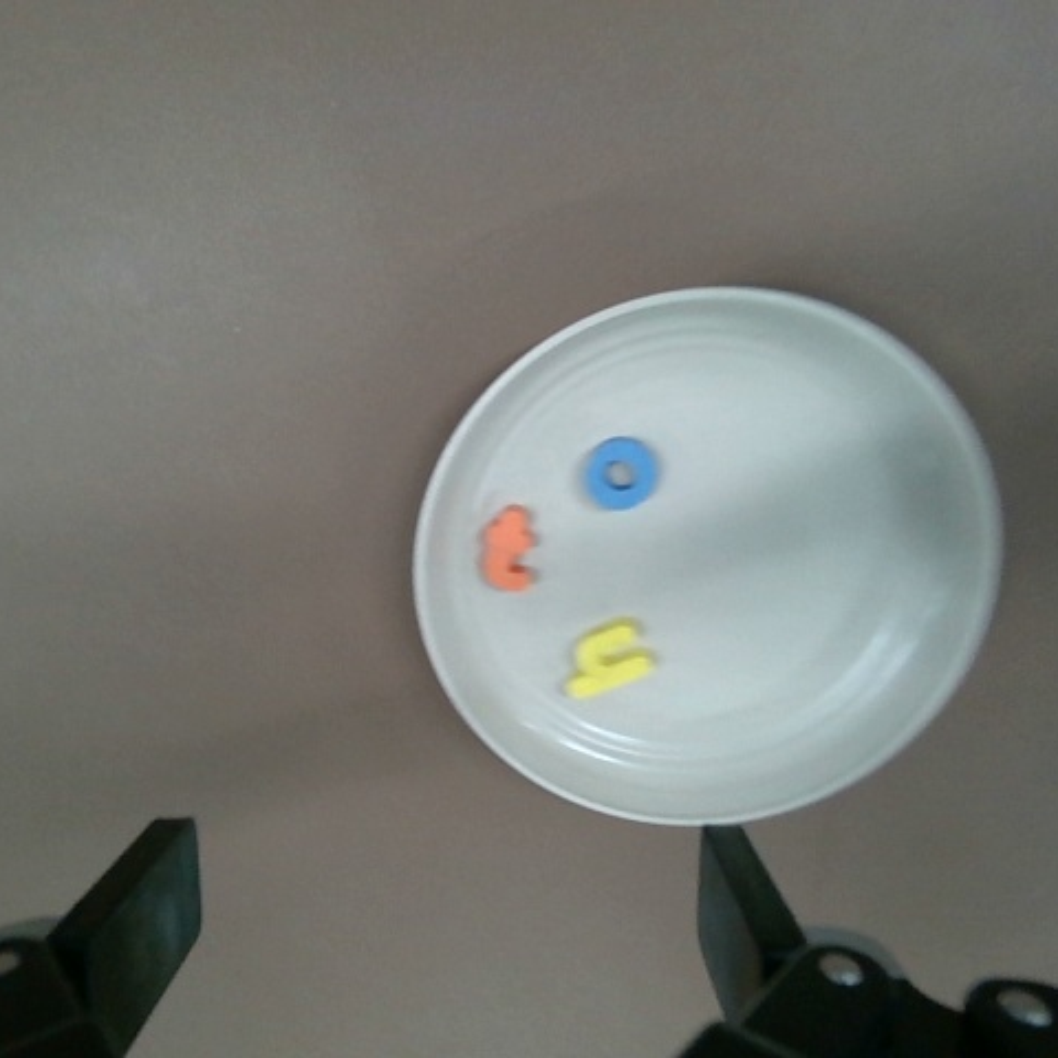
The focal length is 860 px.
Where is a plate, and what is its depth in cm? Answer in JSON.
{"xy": [836, 552], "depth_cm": 30.9}
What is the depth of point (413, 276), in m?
0.290
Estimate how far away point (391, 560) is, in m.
0.324
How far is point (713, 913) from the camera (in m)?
0.137
